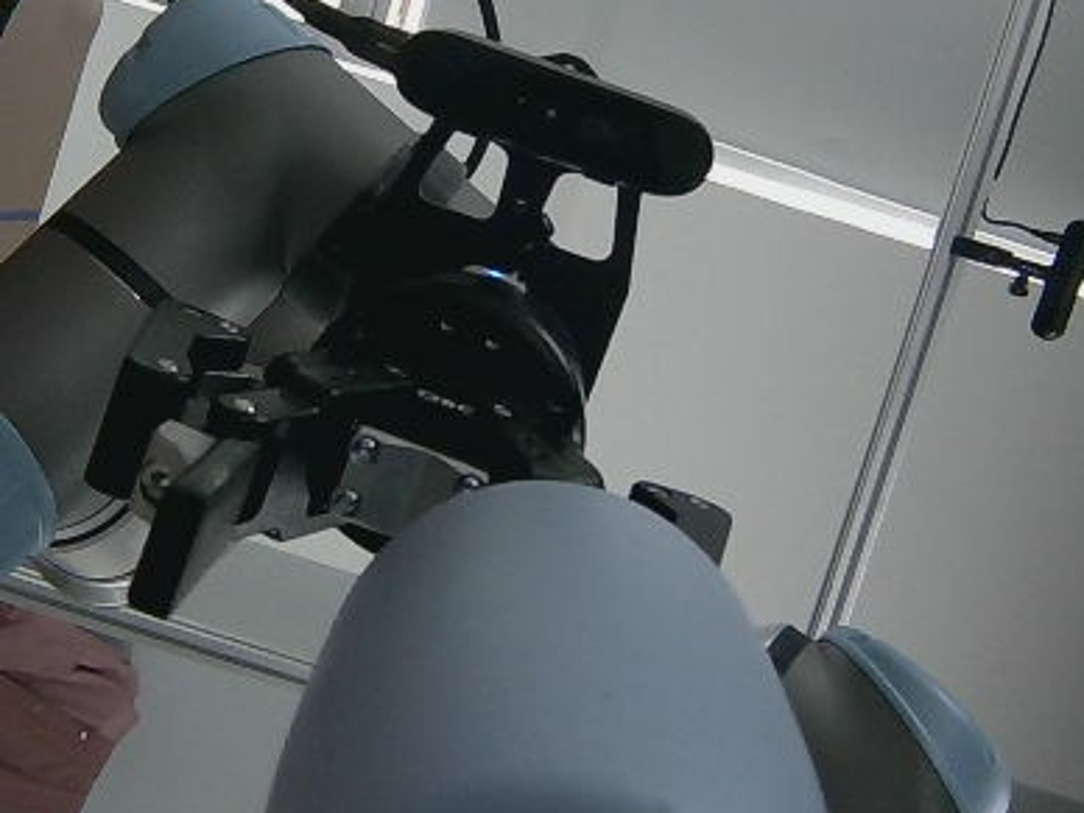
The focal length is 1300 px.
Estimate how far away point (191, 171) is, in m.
0.495
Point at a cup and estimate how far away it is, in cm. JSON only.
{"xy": [532, 716], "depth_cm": 12.5}
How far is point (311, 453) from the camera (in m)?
0.286
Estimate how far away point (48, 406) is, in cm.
46.6
